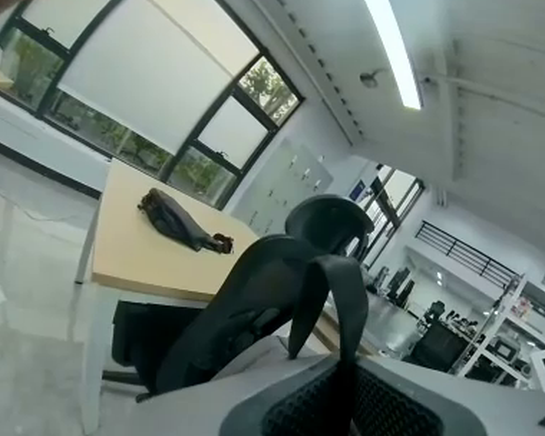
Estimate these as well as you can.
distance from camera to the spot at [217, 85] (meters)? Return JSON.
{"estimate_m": 2.55}
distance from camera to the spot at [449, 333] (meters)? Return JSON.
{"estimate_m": 1.53}
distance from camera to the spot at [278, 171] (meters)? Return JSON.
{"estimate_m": 2.77}
